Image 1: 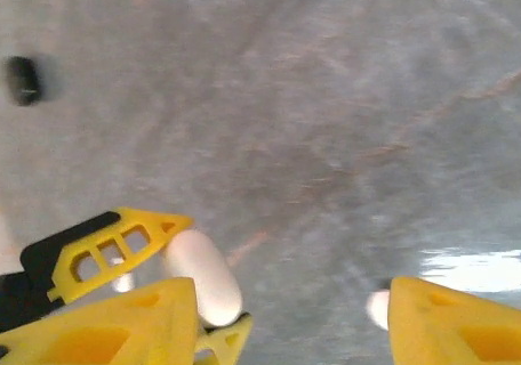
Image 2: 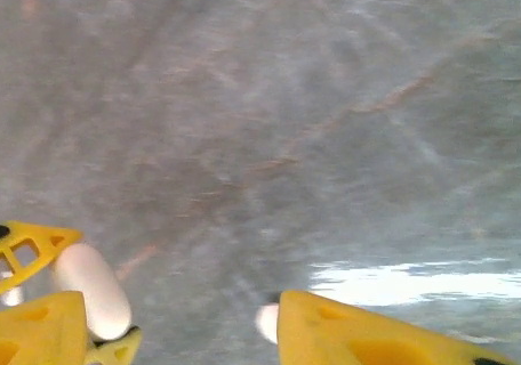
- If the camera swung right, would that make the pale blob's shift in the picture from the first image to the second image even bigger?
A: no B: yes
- B
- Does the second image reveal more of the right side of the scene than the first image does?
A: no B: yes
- B
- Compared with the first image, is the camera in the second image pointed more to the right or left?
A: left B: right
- B
